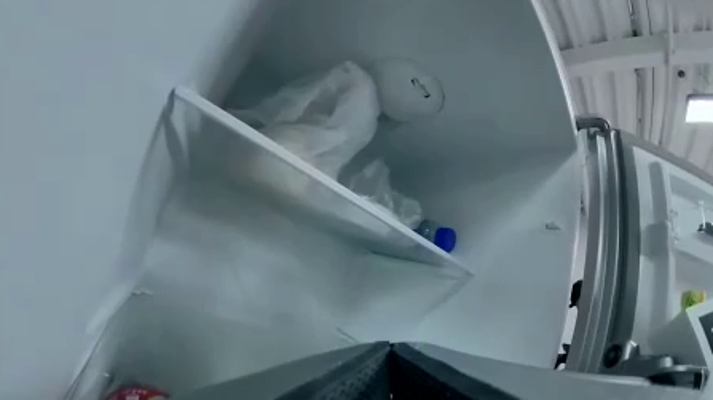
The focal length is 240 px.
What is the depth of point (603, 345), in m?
0.215
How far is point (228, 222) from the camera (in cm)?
37.3
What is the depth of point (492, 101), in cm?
30.4
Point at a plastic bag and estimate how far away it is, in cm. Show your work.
Pixel: (372, 182)
Endpoints: (360, 169), (417, 225)
Size in the image = sqrt((417 - 360)^2 + (225 - 169)^2) = 80 px
True size ≈ 12.0 cm
Depth = focal length * true size / size in the image = 240 * 12.0 / 80 = 36.0 cm
